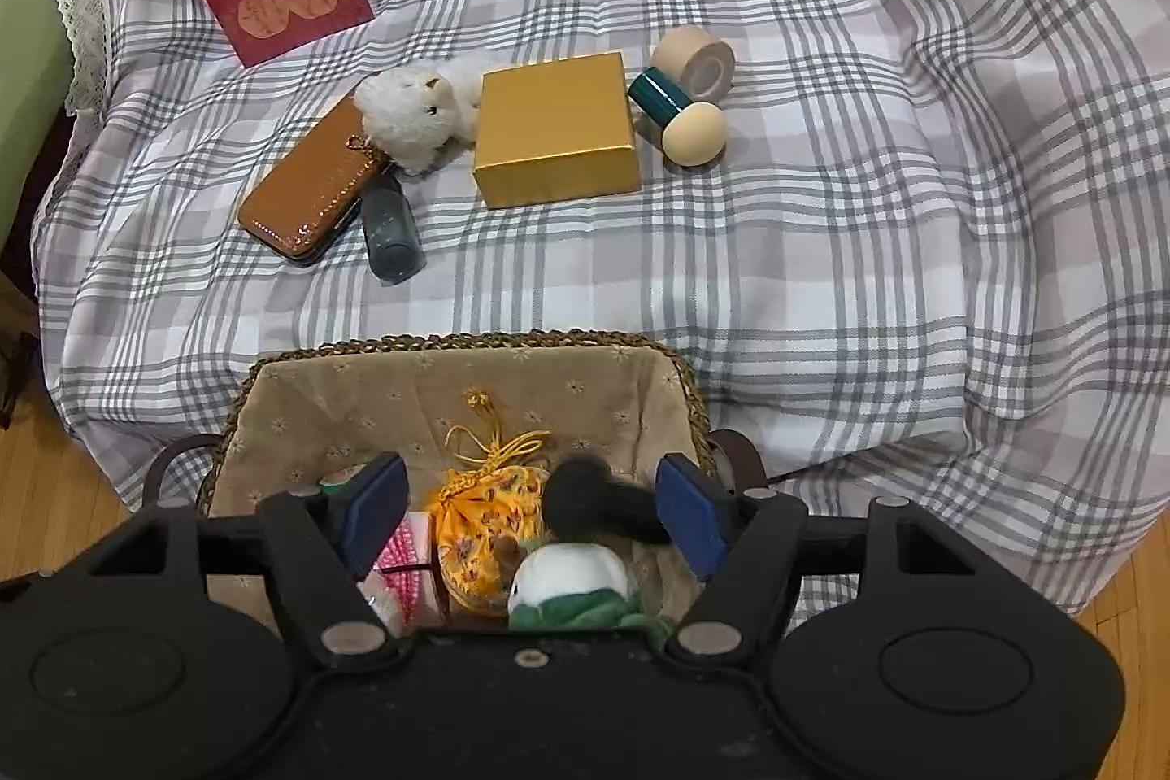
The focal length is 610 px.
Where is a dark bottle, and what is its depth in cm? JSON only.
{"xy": [390, 228], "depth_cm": 30.4}
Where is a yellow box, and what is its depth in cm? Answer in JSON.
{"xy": [557, 131], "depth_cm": 30.9}
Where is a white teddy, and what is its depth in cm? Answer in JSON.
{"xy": [411, 111], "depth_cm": 32.4}
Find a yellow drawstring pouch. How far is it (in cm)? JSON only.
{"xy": [488, 546], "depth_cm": 26.9}
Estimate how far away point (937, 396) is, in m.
0.23
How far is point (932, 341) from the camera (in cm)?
23.4
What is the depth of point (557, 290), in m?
0.29
